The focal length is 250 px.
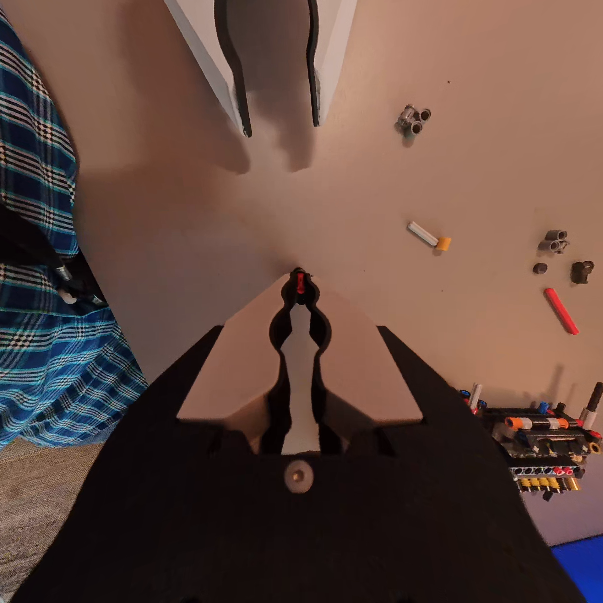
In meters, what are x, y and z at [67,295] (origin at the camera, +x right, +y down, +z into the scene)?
(-0.130, -0.004, 0.141)

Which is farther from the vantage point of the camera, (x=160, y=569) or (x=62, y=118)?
(x=62, y=118)

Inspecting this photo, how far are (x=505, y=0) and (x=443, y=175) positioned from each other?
0.306 ft

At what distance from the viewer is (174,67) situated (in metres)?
0.135

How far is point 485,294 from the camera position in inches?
7.26

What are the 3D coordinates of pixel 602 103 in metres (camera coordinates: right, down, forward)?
(0.191, -0.125, 0.160)

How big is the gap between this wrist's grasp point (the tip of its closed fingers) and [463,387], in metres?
0.161

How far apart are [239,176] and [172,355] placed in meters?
0.124

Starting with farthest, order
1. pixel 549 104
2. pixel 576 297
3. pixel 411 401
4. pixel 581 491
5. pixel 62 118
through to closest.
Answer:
pixel 581 491, pixel 576 297, pixel 549 104, pixel 62 118, pixel 411 401

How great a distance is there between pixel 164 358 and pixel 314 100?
0.174m

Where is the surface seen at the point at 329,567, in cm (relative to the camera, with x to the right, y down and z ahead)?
(0.4, 4.1, 3.9)

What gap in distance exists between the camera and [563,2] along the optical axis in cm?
14.5

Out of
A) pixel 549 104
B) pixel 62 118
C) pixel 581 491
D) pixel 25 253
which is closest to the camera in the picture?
pixel 25 253

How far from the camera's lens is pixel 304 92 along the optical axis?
5.66 inches

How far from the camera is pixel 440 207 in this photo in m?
0.167

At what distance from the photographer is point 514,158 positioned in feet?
0.536

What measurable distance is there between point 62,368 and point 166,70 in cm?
18.9

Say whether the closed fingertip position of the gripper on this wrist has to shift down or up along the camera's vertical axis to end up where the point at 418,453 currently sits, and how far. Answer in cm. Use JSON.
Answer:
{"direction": "down", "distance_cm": 4.9}

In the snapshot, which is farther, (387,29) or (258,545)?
(387,29)

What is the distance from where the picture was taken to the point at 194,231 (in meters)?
0.156

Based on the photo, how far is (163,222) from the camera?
0.500ft

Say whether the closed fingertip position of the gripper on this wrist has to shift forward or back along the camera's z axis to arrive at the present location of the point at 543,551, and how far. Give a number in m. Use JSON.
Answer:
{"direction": "back", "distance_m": 0.109}

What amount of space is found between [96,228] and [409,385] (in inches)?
7.21

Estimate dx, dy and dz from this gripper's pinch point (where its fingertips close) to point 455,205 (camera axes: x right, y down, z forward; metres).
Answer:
(0.101, -0.049, 0.015)

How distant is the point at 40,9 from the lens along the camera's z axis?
0.124 meters

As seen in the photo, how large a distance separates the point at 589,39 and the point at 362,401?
254mm
